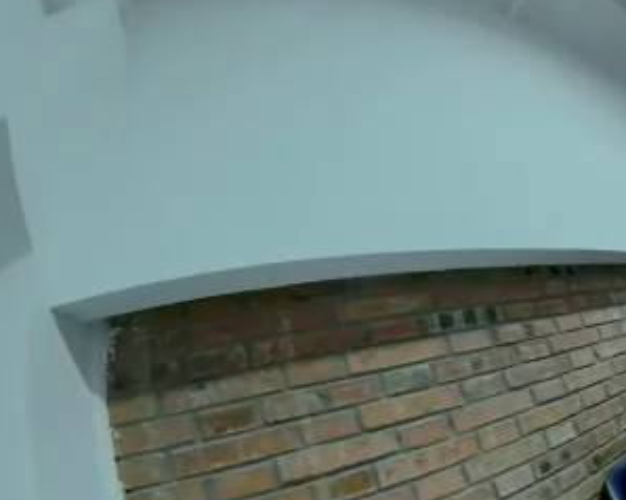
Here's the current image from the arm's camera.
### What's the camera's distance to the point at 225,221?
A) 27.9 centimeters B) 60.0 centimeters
B) 60.0 centimeters

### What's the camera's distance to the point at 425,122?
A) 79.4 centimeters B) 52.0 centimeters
A) 79.4 centimeters

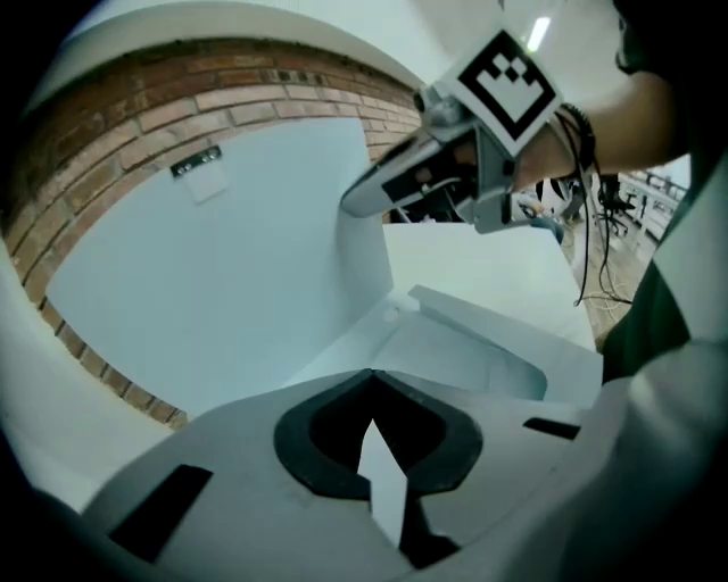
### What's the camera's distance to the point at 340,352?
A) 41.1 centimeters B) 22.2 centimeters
B) 22.2 centimeters

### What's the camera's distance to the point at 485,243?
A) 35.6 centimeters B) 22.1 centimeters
A) 35.6 centimeters

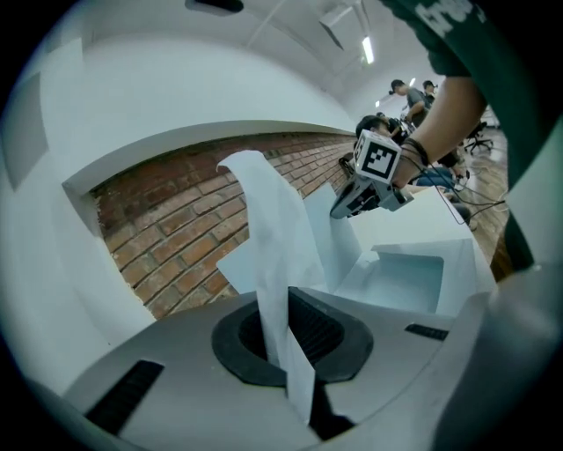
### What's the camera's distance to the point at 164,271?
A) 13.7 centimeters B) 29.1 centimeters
B) 29.1 centimeters

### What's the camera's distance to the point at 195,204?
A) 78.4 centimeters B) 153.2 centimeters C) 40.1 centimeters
C) 40.1 centimeters

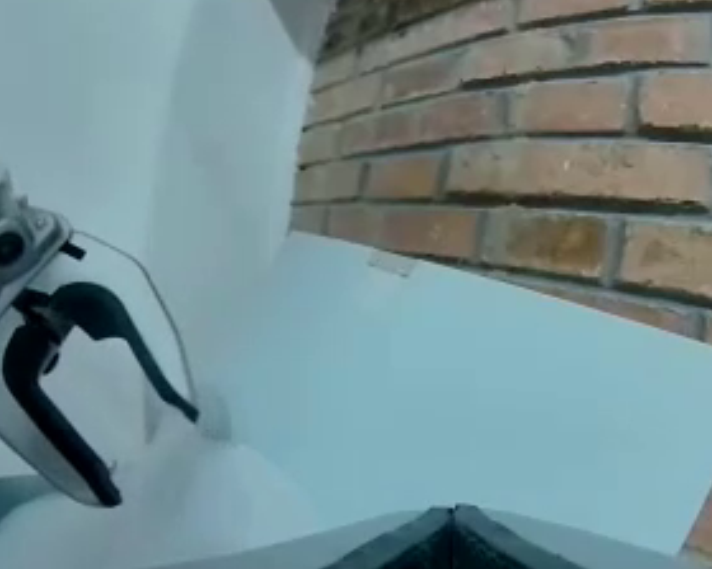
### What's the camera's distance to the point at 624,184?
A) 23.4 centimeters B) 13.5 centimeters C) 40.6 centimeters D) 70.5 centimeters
A) 23.4 centimeters

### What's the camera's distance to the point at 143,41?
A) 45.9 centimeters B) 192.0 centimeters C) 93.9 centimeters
A) 45.9 centimeters

